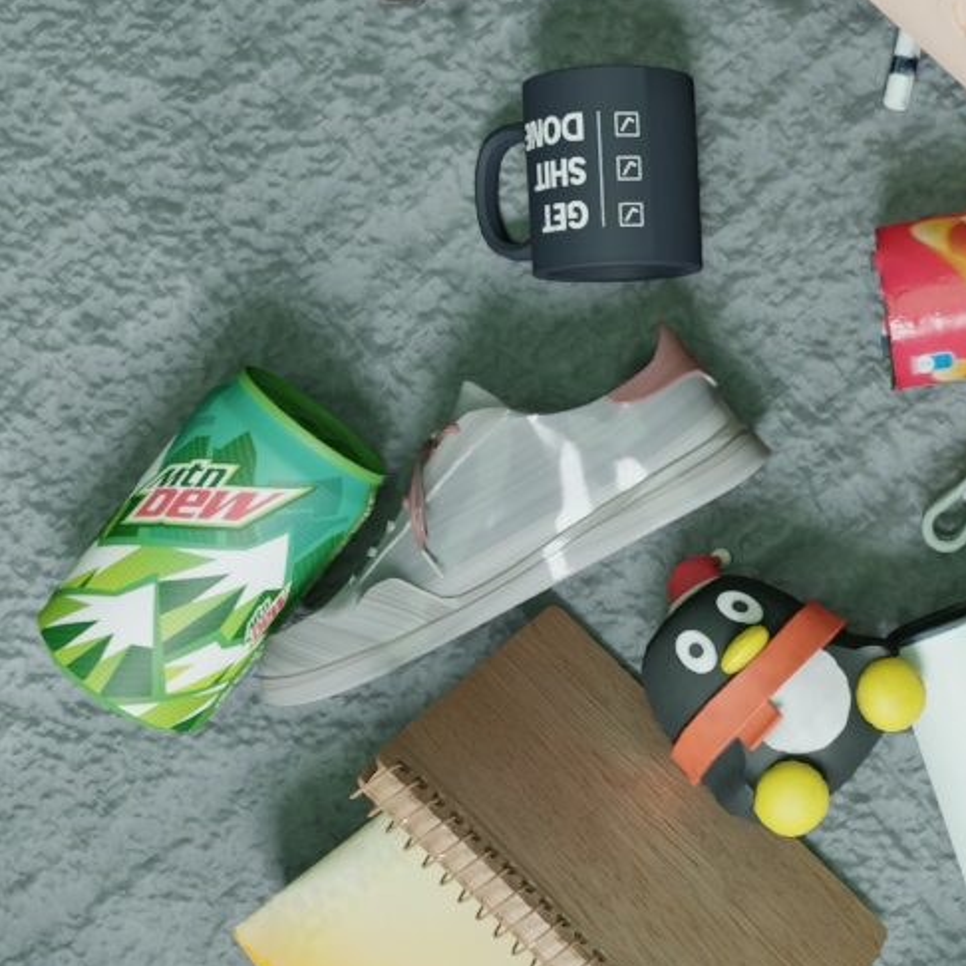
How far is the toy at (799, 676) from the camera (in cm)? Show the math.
Endpoints: (666, 586), (911, 726)
Real size ≈ 11.9 cm
Size in pixels = sqrt((911 - 666)^2 + (726 - 586)^2) = 282 px
Focal length ≈ 1820 px
Distance = focal length * real size / size in pixels = 1820 * 11.9 / 282 = 76.8 cm
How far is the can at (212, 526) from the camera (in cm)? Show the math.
Endpoints: (325, 409), (97, 701)
Real size ≈ 15.8 cm
Size in pixels = sqrt((325 - 97)^2 + (701 - 409)^2) = 370 px
Distance = focal length * real size / size in pixels = 1820 * 15.8 / 370 = 77.7 cm
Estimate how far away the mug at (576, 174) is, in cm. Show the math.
Endpoints: (474, 178), (699, 178)
Real size ≈ 9.4 cm
Size in pixels = 699 - 474 = 225 px
Distance = focal length * real size / size in pixels = 1820 * 9.4 / 225 = 76.0 cm
